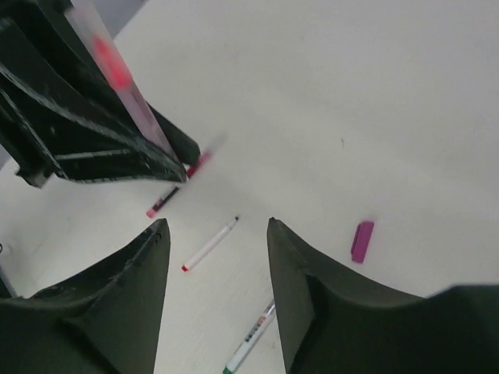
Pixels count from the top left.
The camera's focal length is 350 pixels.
Prompt: Suppose the magenta cap at pixel (362, 241) is slid to the right in the camera's view while the gripper stays still. Relative to the gripper, is the magenta cap at pixel (362, 241) moving toward it or away from it?
Response: away from it

Prompt: For the magenta cap at pixel (362, 241) to have a larger x coordinate than the pale pen at pixel (211, 242), which way must the x-axis increase across the image: left or right?
Response: right

Prompt: Which of the pale pen at pixel (211, 242) or the green-tipped white pen at pixel (252, 338) leaves more empty space between itself and the top of the image?
Response: the green-tipped white pen

Prompt: If you slide a sheet of paper down over the printed photo from its top edge, which of the magenta cap at pixel (362, 241) or the green-tipped white pen at pixel (252, 338) gets hidden first?
Response: the magenta cap

